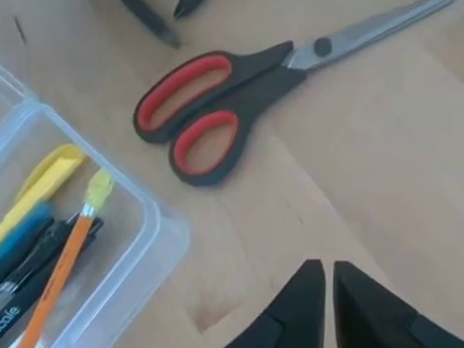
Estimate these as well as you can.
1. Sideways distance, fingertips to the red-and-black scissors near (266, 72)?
2.6 cm left, approximately.
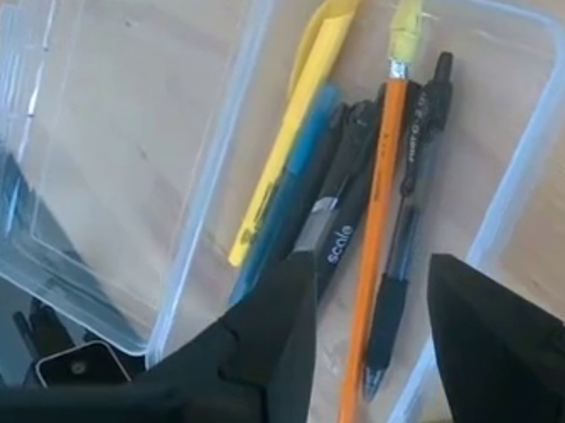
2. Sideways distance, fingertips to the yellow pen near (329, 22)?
0.8 cm left, approximately.
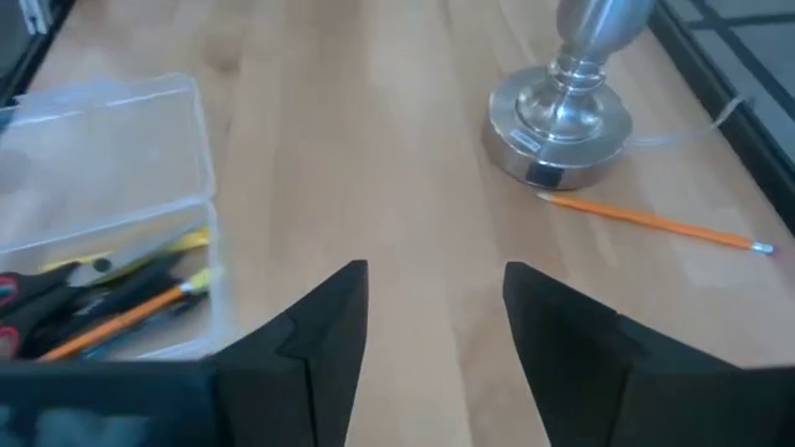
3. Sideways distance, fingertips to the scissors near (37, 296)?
26.3 cm left, approximately.
